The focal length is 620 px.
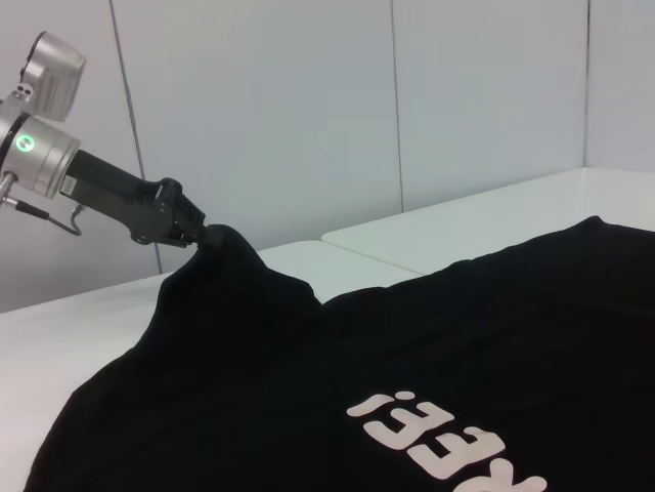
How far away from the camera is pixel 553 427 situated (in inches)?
14.96

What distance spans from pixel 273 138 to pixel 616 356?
0.551 metres

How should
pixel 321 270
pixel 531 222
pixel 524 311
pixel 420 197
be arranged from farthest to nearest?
pixel 420 197, pixel 531 222, pixel 321 270, pixel 524 311

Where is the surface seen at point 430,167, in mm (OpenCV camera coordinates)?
(156, -130, 997)

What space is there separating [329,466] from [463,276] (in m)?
0.339

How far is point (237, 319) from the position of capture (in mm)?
545

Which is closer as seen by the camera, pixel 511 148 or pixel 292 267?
pixel 292 267

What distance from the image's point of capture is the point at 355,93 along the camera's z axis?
906 millimetres

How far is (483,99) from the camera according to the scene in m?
1.010

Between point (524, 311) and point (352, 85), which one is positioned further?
point (352, 85)

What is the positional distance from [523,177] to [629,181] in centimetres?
16.7

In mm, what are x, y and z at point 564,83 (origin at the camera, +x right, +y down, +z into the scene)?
(396, -282, 1073)

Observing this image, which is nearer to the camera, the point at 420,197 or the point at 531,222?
the point at 531,222

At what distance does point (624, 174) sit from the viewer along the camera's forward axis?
3.484 ft

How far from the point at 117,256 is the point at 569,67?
798 mm

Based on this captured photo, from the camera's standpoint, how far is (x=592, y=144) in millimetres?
1114

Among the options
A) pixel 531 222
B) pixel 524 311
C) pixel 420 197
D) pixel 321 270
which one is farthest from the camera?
pixel 420 197

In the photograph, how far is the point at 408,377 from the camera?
0.456m

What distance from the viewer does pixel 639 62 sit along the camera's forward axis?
1.003 m

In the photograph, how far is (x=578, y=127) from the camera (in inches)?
43.85

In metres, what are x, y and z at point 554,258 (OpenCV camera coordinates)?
(0.243, 0.012, 0.686)

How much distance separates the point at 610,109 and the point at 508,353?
0.747 metres

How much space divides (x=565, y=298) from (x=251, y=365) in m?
0.293
